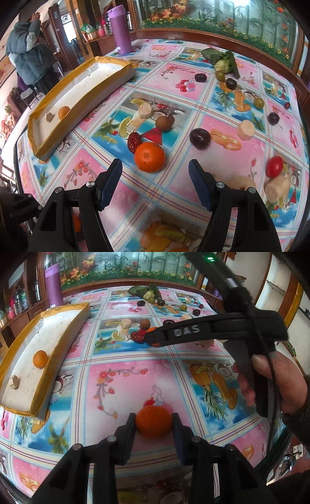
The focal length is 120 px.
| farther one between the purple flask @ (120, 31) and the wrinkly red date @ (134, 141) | purple flask |
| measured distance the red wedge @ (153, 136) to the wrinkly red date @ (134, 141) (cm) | 3.1 |
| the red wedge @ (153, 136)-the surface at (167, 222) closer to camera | surface at (167, 222) |
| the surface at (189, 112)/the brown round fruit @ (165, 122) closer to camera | brown round fruit @ (165, 122) |
